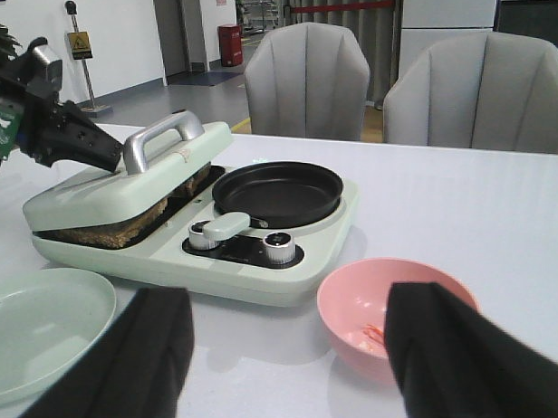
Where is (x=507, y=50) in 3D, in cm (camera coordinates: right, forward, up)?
(60.9, 118.8, 42.4)

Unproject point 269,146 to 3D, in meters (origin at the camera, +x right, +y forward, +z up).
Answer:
(-0.020, 0.937, 0.133)

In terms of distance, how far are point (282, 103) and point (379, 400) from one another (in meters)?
1.562

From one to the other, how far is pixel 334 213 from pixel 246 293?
0.147 metres

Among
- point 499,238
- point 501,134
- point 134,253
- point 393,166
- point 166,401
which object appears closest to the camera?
point 166,401

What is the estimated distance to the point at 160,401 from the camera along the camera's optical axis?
0.262 ft

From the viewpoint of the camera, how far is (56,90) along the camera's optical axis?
42.7 centimetres

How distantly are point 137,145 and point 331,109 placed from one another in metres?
1.406

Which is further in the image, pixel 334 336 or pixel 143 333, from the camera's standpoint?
pixel 334 336

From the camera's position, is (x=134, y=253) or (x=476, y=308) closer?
(x=476, y=308)

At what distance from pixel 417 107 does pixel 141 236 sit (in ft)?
3.237

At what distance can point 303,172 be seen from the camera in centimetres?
60.9

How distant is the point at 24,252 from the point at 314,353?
0.420 meters

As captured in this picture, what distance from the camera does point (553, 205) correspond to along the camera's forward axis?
64.3cm

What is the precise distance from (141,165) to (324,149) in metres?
0.490

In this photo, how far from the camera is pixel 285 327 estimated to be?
1.448 ft

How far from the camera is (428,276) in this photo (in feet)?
1.369

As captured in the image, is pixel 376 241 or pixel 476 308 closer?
pixel 476 308

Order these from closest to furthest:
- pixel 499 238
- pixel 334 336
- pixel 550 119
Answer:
pixel 334 336 < pixel 499 238 < pixel 550 119

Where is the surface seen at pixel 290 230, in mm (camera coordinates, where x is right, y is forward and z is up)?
(12, 486, -23)

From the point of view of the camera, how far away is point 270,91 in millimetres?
1775

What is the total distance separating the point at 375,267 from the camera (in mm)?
429

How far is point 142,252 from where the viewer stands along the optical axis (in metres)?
0.467
